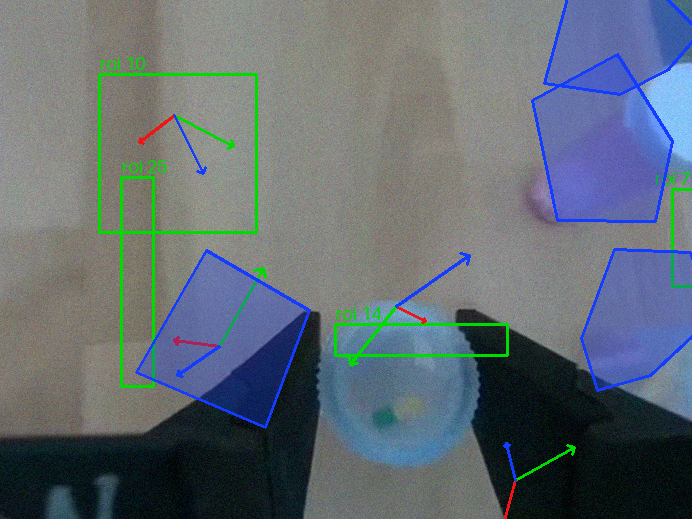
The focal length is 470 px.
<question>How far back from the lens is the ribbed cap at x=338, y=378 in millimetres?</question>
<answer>90 mm, roughly.</answer>
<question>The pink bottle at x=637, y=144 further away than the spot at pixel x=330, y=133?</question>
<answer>no</answer>
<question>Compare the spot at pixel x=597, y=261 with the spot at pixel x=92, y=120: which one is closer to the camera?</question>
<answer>The spot at pixel x=597, y=261 is closer.</answer>
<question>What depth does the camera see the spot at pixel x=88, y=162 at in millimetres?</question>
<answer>Estimated at 192 mm.</answer>
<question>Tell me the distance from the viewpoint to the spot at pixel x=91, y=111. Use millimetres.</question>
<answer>196 mm.</answer>
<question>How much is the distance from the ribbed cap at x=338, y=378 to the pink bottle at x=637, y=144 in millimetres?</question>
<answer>It's about 98 mm.</answer>
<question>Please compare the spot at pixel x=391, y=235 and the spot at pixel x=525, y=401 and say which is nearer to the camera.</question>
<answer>The spot at pixel x=525, y=401, I think.</answer>
